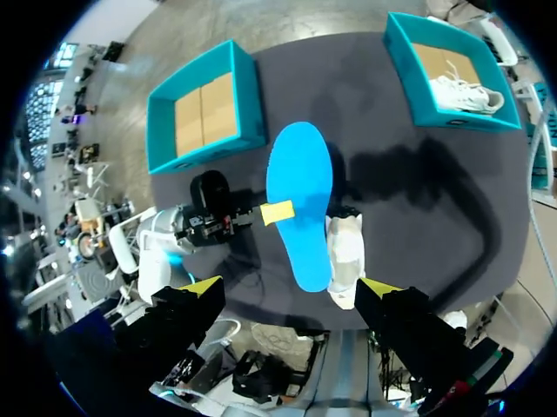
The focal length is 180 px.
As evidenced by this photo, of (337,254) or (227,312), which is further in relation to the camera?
(227,312)

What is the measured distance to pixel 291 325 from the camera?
605mm

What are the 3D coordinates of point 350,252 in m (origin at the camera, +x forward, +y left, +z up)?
(0.431, -0.148, -0.096)

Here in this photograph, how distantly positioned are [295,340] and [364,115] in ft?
6.701

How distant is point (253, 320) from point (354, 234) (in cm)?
56.8

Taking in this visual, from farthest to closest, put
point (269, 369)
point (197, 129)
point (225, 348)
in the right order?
point (225, 348) > point (269, 369) > point (197, 129)

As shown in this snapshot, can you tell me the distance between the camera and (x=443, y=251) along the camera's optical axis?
0.400 metres

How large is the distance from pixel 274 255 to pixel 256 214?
13.30 inches

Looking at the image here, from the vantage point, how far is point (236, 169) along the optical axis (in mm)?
516

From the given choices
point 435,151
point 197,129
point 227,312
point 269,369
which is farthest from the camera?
point 269,369

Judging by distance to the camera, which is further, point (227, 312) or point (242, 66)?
point (227, 312)

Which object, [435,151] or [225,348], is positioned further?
[225,348]

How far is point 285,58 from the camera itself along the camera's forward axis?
395 millimetres

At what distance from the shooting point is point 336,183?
0.452 meters

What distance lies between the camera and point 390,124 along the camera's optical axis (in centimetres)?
37.7

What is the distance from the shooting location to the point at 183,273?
1.037ft

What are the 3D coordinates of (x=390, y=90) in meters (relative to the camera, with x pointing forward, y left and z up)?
(0.350, -0.264, 0.326)

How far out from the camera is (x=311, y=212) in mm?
238

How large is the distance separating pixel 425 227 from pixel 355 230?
9.46 inches

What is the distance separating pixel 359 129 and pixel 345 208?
8.20 inches

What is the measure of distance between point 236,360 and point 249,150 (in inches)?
119.58

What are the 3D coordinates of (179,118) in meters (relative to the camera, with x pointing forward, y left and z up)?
(0.522, 0.412, 0.354)

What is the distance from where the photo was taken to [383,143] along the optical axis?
1.295 ft
